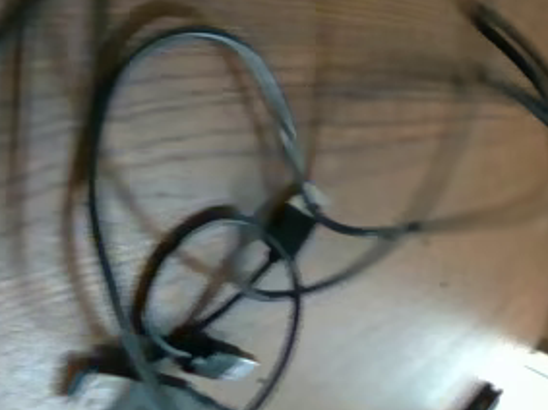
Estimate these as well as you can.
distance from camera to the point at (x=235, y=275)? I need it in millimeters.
221 millimeters.

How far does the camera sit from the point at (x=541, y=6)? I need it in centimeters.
39.8 centimeters.

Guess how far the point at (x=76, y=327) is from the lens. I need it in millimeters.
169 millimeters.

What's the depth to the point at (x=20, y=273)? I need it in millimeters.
151 millimeters.

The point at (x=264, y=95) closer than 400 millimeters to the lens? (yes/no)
Yes.

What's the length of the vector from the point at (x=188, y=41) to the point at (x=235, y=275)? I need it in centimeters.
8.5 centimeters.

